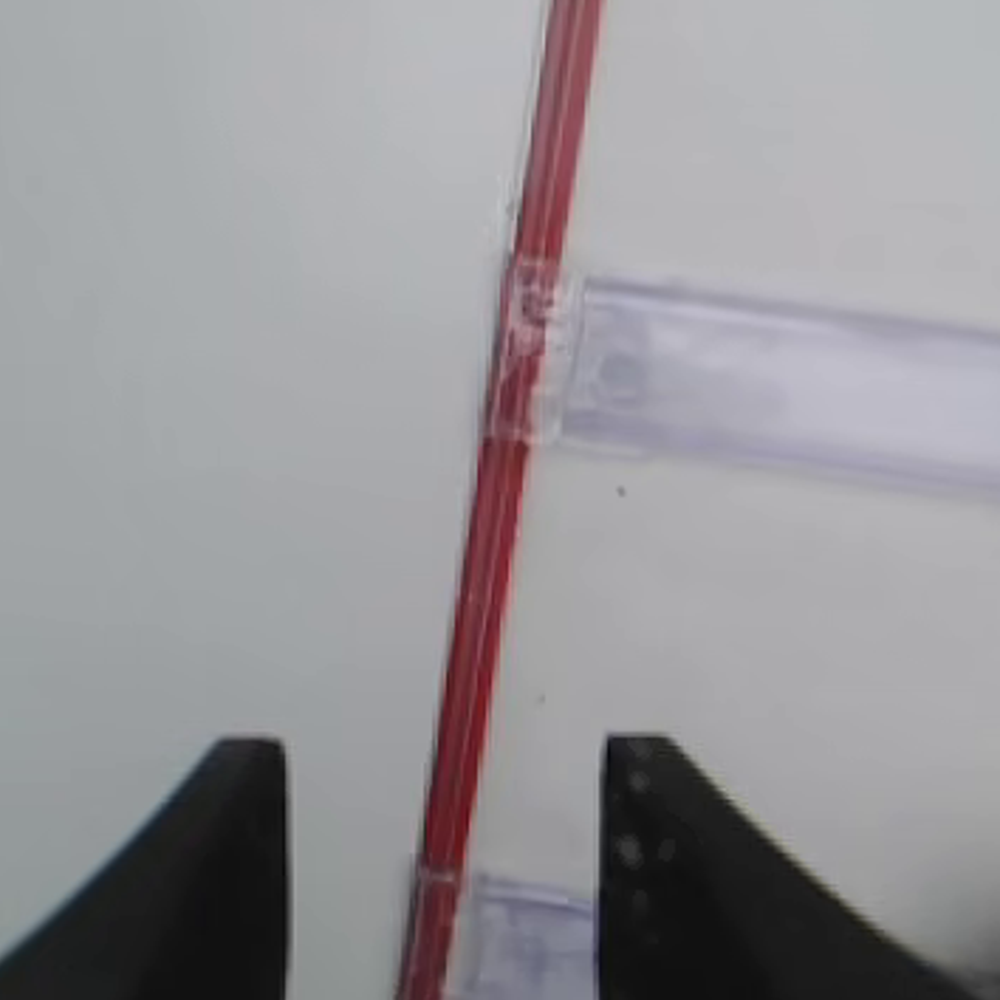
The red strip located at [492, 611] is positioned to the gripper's right.
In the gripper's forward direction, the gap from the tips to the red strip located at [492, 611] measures 6.8 in.
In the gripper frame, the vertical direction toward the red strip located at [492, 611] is down.
